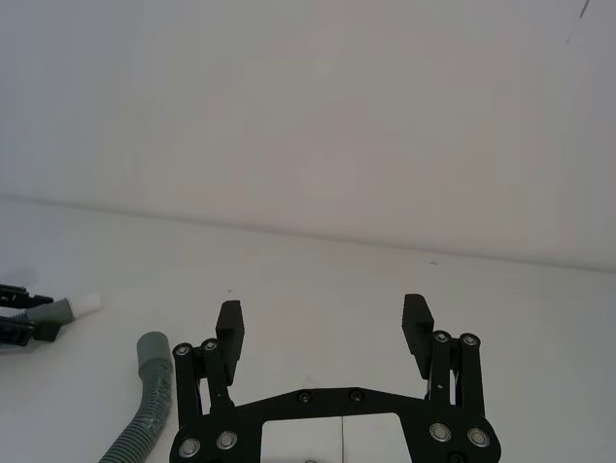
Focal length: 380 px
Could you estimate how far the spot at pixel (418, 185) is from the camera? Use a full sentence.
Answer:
The spot at pixel (418, 185) lies at roughly 568 mm from the camera.
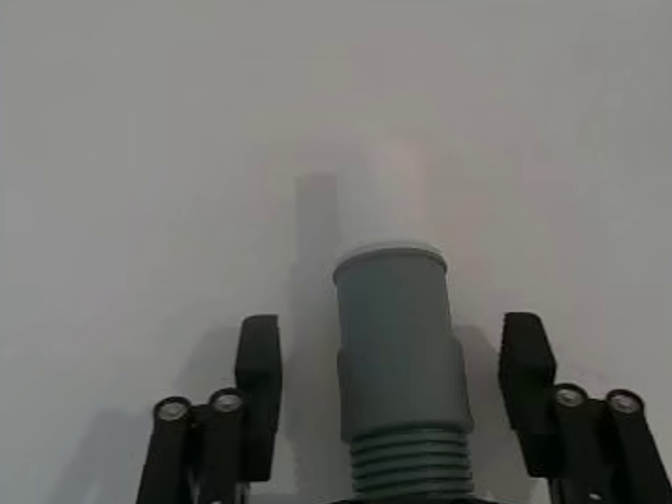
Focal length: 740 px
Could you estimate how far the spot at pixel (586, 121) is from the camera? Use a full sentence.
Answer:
The spot at pixel (586, 121) lies at roughly 211 mm from the camera.
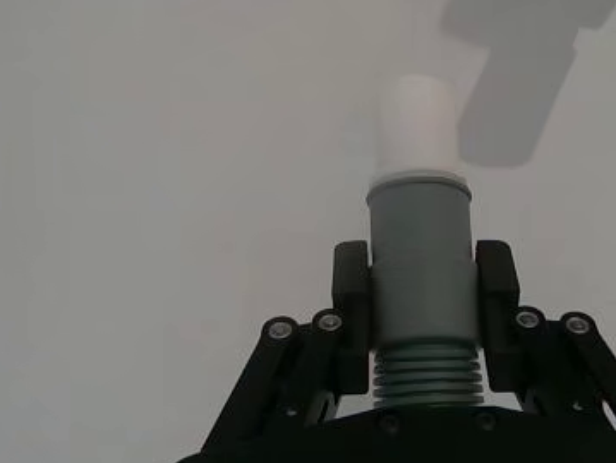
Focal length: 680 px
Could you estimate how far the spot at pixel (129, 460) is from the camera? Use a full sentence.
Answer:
The spot at pixel (129, 460) lies at roughly 260 mm from the camera.
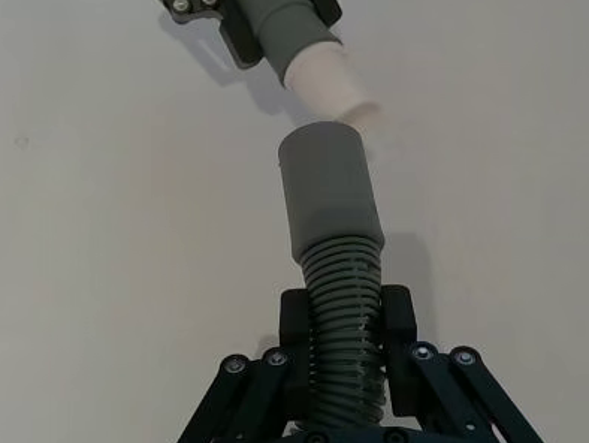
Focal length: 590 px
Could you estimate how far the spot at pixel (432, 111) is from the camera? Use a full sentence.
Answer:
The spot at pixel (432, 111) lies at roughly 293 mm from the camera.
